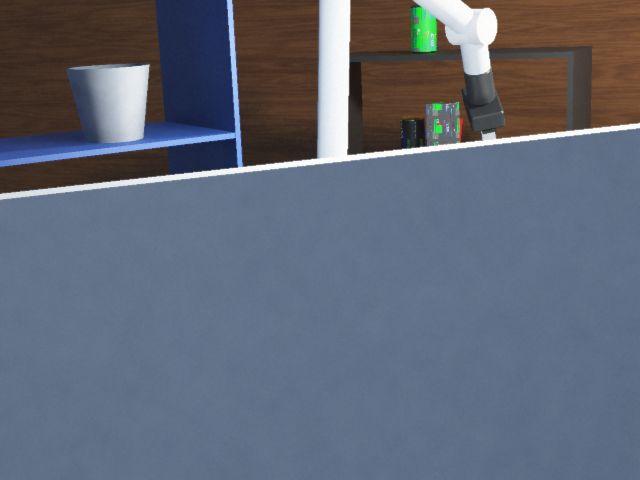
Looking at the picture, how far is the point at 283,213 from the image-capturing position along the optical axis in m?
0.649

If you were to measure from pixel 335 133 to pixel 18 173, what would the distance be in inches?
131.02

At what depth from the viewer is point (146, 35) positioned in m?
3.885

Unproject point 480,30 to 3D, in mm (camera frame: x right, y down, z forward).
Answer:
(234, -305, 1423)

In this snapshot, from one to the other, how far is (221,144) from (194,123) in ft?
0.219

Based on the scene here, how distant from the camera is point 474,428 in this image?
0.748 m

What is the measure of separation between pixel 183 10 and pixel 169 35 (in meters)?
0.051

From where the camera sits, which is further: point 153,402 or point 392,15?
point 392,15

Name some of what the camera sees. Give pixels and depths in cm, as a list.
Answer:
- cup [110, 101]: 98.8 cm

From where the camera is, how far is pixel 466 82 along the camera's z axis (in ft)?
4.920

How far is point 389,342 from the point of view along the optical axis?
0.702 metres

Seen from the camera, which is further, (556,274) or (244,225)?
(556,274)

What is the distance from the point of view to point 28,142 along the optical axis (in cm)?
104.0

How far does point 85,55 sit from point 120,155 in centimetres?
43.3

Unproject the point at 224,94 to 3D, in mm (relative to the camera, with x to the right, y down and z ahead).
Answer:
(-103, -156, 1050)

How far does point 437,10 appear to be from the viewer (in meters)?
1.388

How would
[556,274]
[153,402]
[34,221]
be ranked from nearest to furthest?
[34,221] < [153,402] < [556,274]

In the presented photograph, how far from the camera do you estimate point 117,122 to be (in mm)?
998
